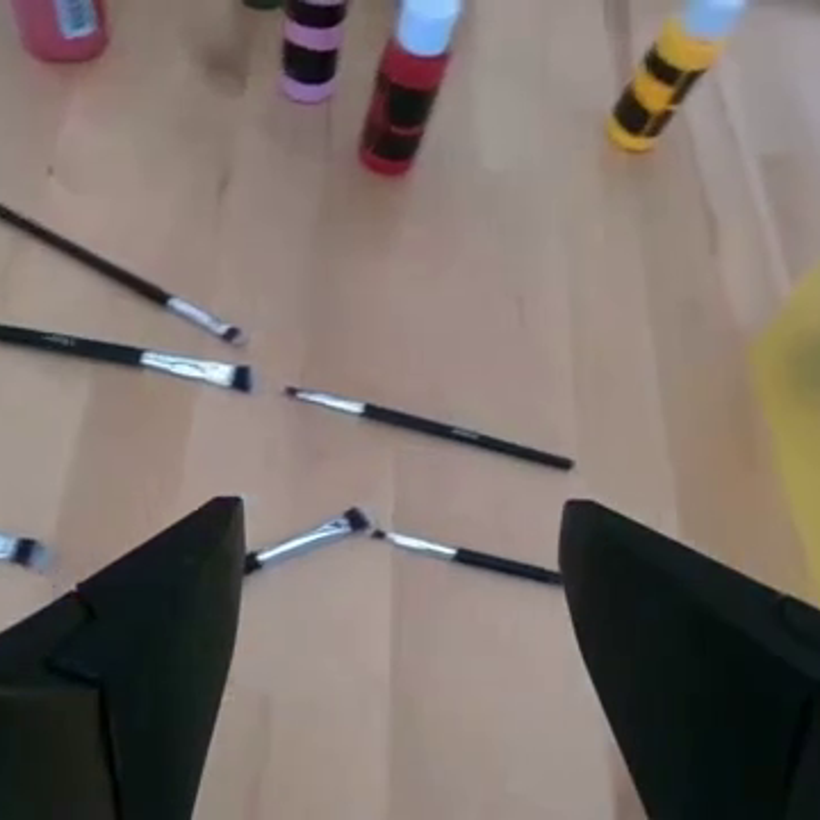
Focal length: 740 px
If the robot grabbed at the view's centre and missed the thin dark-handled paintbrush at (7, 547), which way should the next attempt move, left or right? left
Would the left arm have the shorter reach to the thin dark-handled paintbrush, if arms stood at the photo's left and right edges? yes
